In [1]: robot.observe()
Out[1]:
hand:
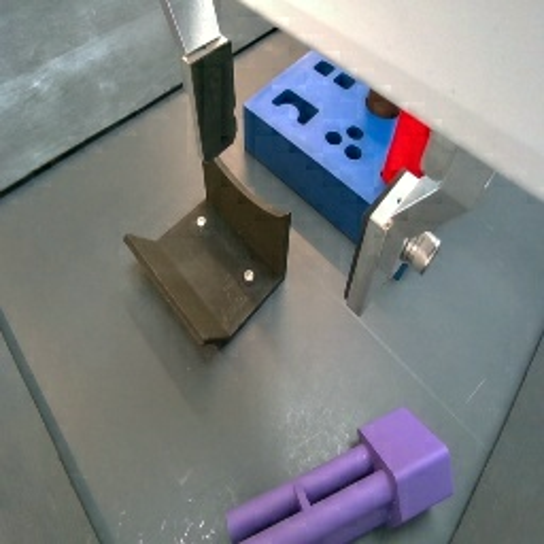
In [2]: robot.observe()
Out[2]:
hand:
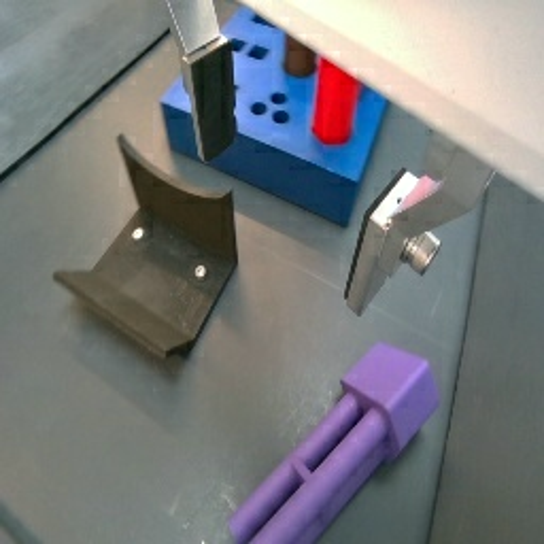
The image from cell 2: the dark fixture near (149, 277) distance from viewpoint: 31 centimetres
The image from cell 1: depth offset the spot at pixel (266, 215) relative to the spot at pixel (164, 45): -17 centimetres
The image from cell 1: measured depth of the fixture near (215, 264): 34 centimetres
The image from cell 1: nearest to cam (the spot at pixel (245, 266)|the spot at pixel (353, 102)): the spot at pixel (245, 266)
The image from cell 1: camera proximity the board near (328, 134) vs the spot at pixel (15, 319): the spot at pixel (15, 319)
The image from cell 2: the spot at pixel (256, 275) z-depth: 32 centimetres
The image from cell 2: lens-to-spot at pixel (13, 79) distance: 39 centimetres
